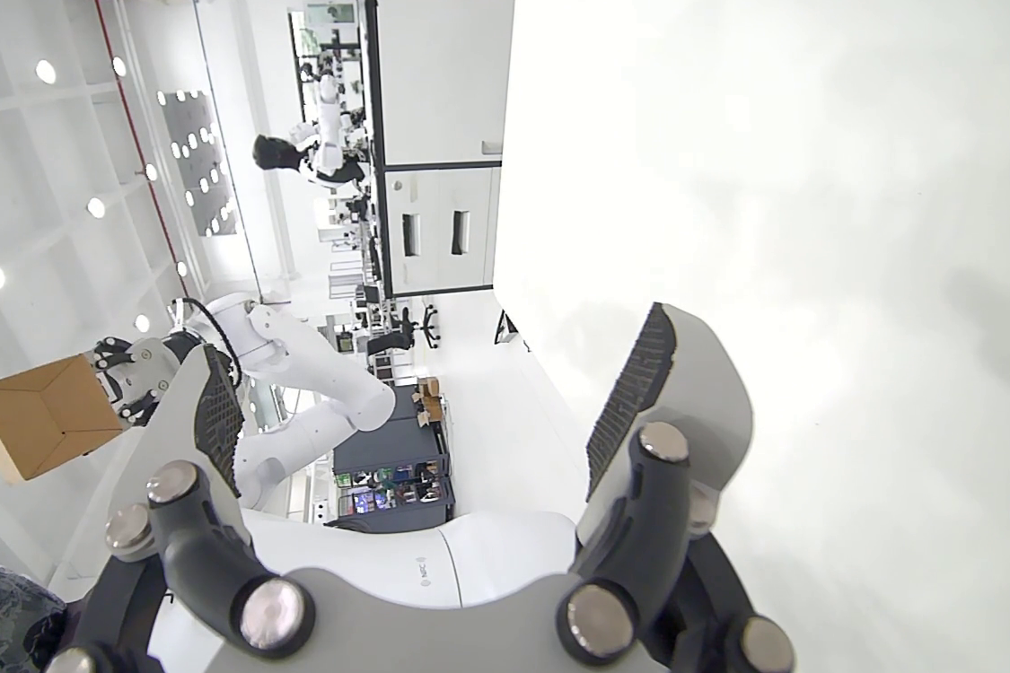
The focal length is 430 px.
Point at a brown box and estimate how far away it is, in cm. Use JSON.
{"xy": [46, 416], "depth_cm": 33.7}
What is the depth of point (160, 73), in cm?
591.5
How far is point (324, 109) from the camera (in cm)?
202.2
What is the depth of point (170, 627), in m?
0.404
